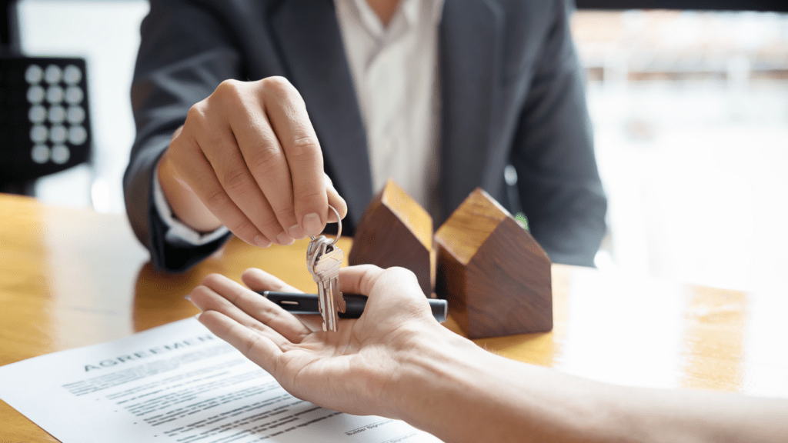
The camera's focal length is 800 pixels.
The distance between the lens and the black pen is 530 mm.
Measured point to point, the bunch of keys located at (327, 276) and point (781, 352) are 312 mm apart.
Point (323, 380) lies at a distance from the black pen located at (351, 304) of about 77 mm.
Point (312, 219) and point (282, 194) sit about 29 mm from each other.
Along the camera's viewing axis, the bunch of keys is 524 mm out.
Point (781, 352) and point (323, 380) differ in depth, and the closer of them is point (323, 380).
In camera coordinates, point (312, 219) has a depth of 516 mm.
The range from the camera to point (282, 194) is 528 mm.
